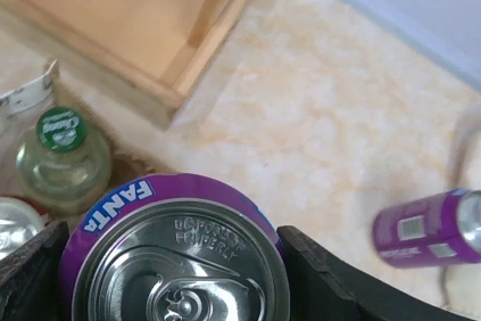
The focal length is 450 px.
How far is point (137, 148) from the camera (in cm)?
42.9
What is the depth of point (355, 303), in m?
0.080
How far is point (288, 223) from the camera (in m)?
0.447
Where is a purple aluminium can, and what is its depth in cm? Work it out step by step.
Position in the image: (458, 227)
Edge pixels: (437, 194), (444, 264)
Size in pixels = sqrt((444 - 437)**2 + (264 - 194)**2) = 70 px
True size ~ 6.1 cm
Depth = focal length * true size / size in pixels = 450 * 6.1 / 70 = 39.2 cm
